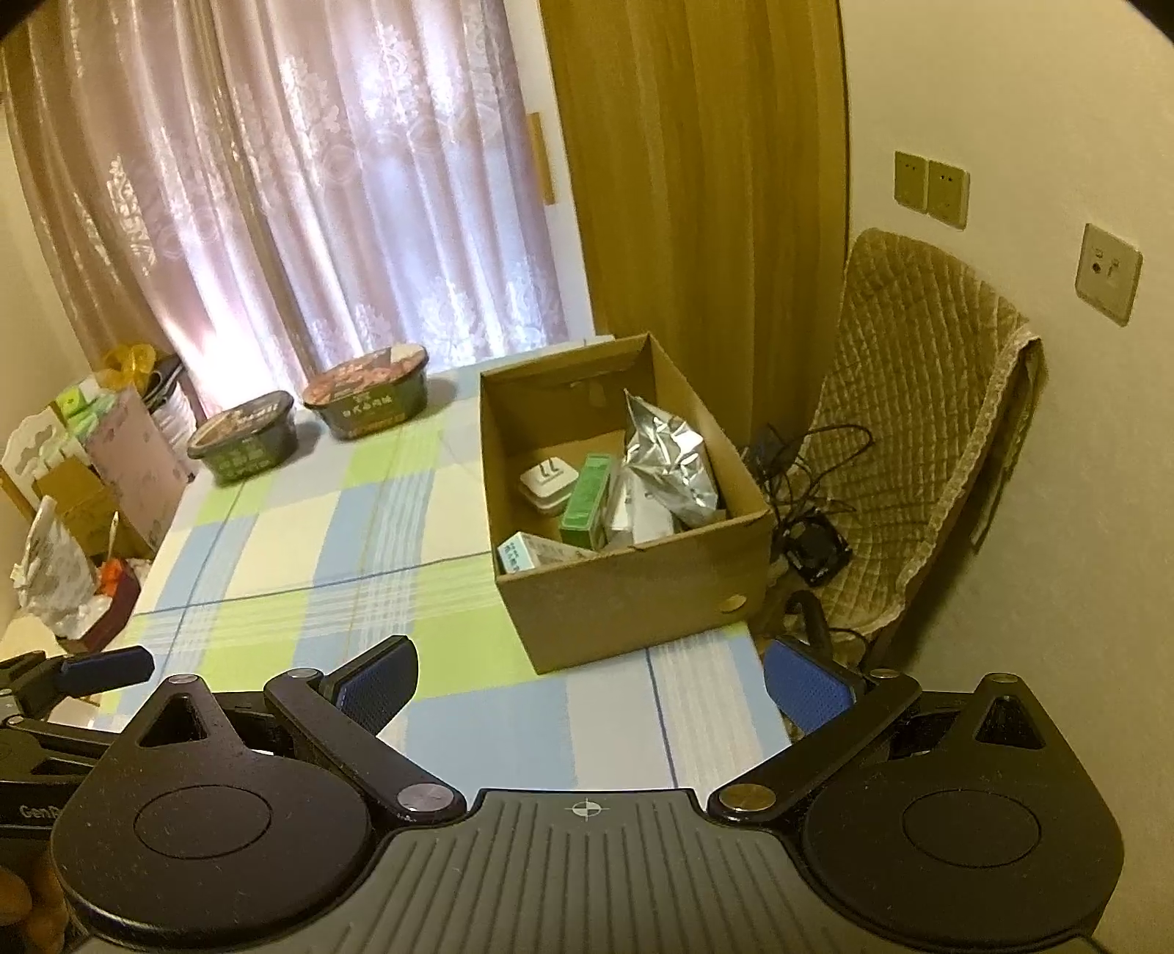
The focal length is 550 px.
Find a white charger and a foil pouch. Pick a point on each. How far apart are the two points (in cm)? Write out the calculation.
White charger: pixel (548, 485), depth ≈ 60.9 cm
Foil pouch: pixel (666, 452), depth ≈ 52.5 cm
Gap in the image plane ≈ 12.2 cm
Depth gap = 60.9 - 52.5 = 8.4 cm
Total distance = √(gap in the image plane² + depth gap²) = √(12.2² + 8.4²) = 14.8 cm
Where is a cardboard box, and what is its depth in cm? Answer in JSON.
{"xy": [556, 405], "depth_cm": 66.8}
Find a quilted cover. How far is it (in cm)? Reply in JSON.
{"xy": [935, 362], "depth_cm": 63.6}
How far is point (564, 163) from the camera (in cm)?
73.7
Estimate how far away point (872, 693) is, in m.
0.079
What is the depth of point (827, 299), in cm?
94.1
